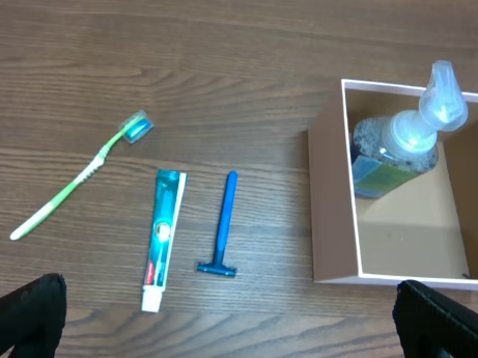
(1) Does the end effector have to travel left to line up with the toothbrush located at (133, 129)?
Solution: yes
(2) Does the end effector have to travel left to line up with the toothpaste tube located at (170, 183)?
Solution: yes
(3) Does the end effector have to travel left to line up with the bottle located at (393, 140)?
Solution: no
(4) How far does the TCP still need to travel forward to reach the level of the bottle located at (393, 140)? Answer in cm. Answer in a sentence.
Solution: The axial distance from the jaws to the bottle located at (393, 140) is 20.5 centimetres.
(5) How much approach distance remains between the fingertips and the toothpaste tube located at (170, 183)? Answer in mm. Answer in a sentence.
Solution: In the pointing direction, the distance still to close between the jaws and the toothpaste tube located at (170, 183) is 254 millimetres.
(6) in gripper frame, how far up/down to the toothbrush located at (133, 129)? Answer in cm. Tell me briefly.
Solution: It's 5.2 centimetres down in the gripper's frame.
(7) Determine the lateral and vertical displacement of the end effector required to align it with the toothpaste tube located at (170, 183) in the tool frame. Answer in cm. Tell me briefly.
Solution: You'd move 6.7 centimetres left and 10.0 centimetres down.
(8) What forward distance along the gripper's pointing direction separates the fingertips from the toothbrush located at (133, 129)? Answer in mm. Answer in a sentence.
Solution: The axial distance from the jaws to the toothbrush located at (133, 129) is 294 millimetres.
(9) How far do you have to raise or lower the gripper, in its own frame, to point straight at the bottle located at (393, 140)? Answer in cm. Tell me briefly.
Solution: You'd move 3.2 centimetres down.
